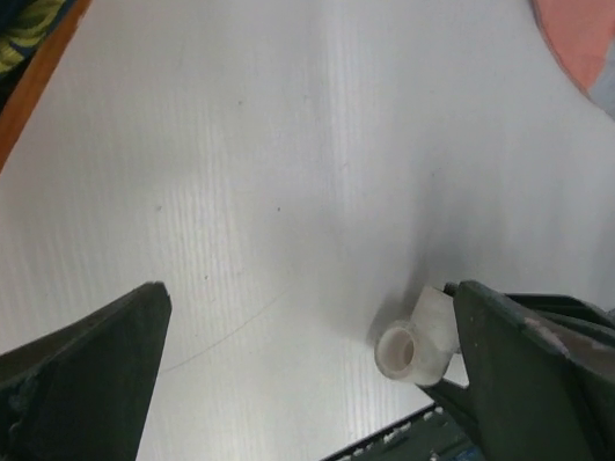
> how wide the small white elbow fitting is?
Looks like 4 cm.
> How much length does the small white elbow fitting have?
Roughly 6 cm.
